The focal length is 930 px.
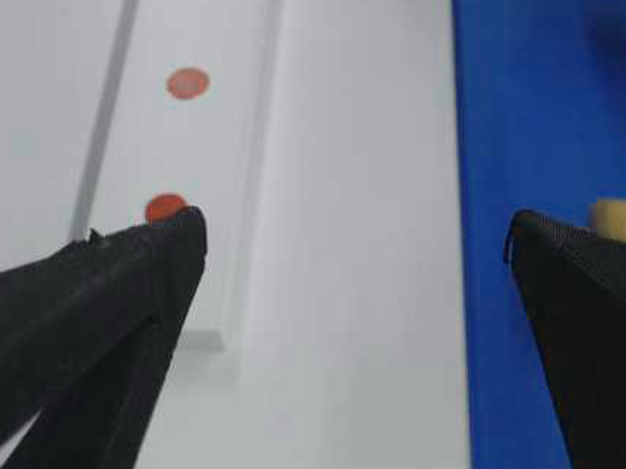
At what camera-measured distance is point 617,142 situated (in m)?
0.373

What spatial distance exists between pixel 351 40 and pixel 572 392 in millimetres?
294

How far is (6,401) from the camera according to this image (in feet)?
0.318

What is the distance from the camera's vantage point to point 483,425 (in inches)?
12.47

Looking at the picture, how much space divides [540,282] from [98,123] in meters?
0.282

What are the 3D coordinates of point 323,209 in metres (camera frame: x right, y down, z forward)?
(0.004, -0.010, 0.364)

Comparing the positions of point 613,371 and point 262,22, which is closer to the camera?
point 613,371

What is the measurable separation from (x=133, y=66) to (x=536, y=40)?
0.569 ft

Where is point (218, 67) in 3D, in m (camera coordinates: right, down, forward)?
(-0.039, -0.068, 0.381)

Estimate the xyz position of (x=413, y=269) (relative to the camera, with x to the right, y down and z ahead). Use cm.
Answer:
(3.7, 1.3, 34.8)

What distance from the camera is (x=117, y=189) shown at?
0.354 m

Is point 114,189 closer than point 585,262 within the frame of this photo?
No

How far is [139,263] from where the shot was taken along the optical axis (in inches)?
5.27

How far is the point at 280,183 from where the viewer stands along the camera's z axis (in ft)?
1.217

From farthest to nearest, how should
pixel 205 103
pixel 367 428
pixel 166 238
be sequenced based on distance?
pixel 205 103 > pixel 367 428 > pixel 166 238

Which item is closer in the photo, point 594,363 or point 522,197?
point 594,363

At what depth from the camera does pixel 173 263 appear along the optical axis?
14.9cm

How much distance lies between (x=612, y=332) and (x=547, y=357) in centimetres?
3.1

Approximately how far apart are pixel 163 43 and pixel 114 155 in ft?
0.191

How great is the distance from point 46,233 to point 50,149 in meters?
0.041

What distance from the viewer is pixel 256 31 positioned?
392mm

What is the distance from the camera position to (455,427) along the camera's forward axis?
317mm

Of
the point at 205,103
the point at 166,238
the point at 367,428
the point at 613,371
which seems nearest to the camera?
the point at 613,371
